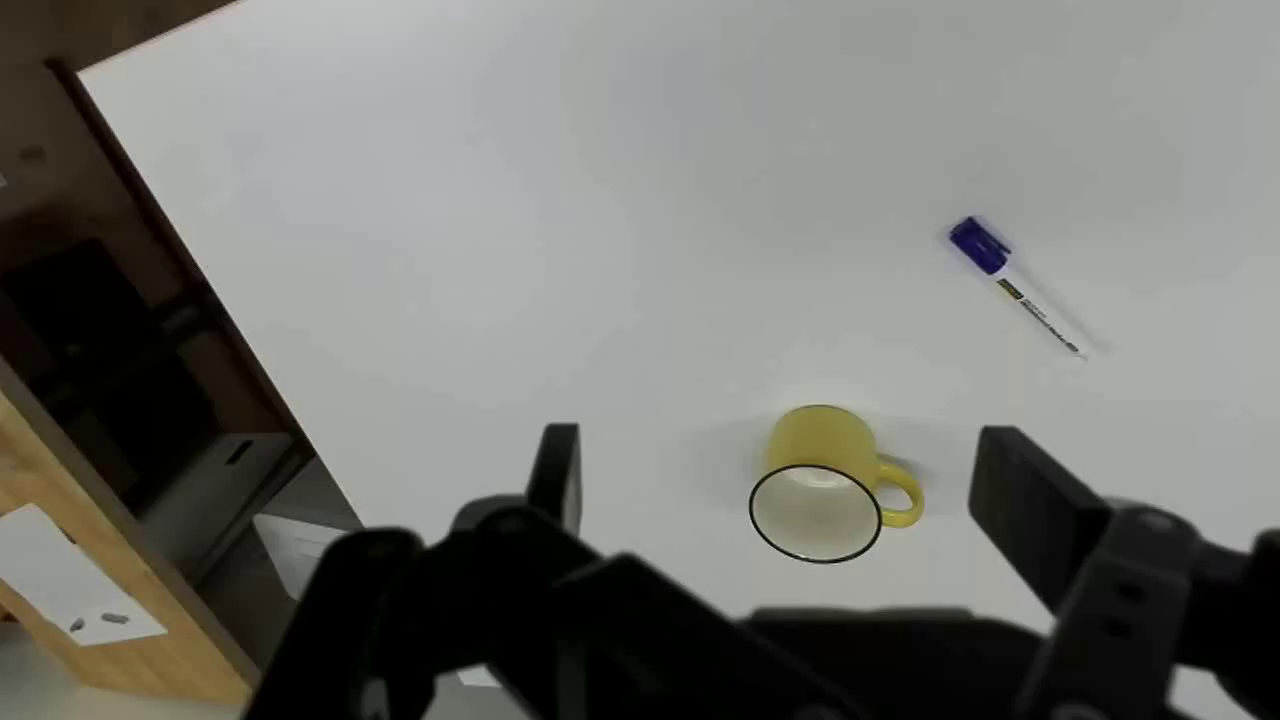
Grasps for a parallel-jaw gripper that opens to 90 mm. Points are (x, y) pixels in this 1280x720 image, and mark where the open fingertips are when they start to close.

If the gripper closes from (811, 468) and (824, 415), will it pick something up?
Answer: Yes

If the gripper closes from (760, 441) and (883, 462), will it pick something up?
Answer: Yes

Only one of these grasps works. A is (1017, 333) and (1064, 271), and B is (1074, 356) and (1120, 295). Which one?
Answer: A

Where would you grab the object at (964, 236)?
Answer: [[1002, 304], [1045, 272]]

